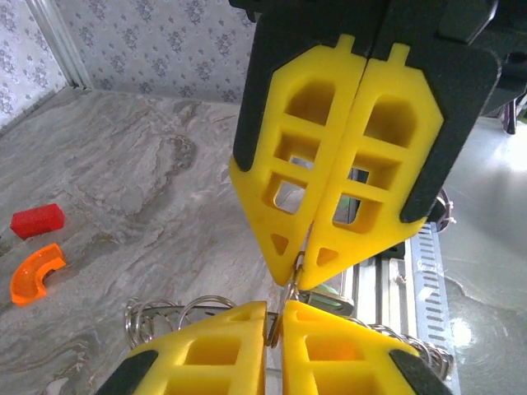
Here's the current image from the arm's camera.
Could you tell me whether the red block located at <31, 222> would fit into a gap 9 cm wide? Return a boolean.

true

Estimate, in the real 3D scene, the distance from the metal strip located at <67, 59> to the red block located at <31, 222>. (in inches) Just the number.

21.2

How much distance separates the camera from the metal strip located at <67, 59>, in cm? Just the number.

80.7

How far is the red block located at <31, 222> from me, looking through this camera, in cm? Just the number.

46.9

